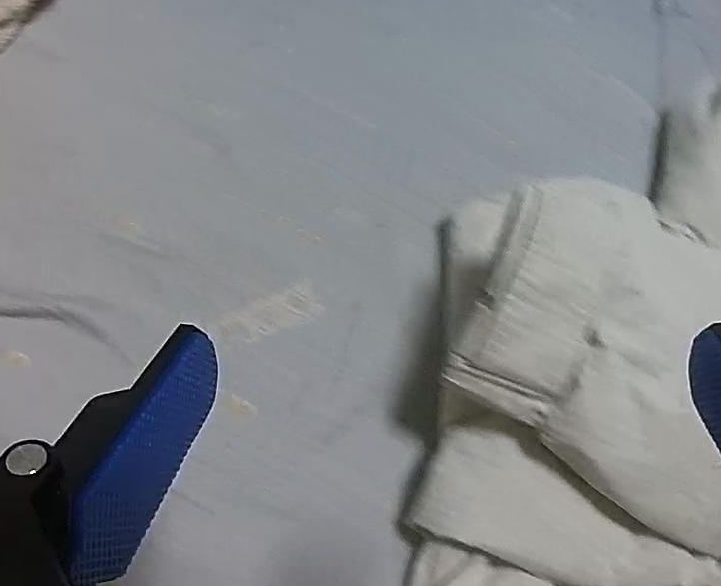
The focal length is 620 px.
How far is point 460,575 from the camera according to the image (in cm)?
26.1

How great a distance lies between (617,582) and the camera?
0.256m

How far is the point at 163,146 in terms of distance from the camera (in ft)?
1.267

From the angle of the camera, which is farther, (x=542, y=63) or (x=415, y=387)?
(x=542, y=63)

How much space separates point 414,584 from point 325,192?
24.5 cm

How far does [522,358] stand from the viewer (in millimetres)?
259

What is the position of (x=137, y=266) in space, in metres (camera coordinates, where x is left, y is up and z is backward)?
(0.128, 0.011, -0.338)

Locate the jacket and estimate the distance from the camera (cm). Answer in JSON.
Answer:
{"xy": [614, 392], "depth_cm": 26.1}

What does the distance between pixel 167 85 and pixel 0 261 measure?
0.183m

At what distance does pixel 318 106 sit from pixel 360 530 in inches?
11.58

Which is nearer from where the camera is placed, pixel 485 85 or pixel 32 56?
pixel 32 56

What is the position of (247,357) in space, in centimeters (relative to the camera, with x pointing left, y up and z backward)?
(6.1, -3.6, -32.8)

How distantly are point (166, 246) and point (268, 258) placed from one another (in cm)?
6.2

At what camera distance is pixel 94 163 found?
0.366 metres

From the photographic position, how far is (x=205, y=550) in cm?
27.1

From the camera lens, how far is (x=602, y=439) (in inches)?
10.05

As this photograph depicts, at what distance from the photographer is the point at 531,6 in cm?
58.7

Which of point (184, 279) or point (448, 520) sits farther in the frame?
point (184, 279)
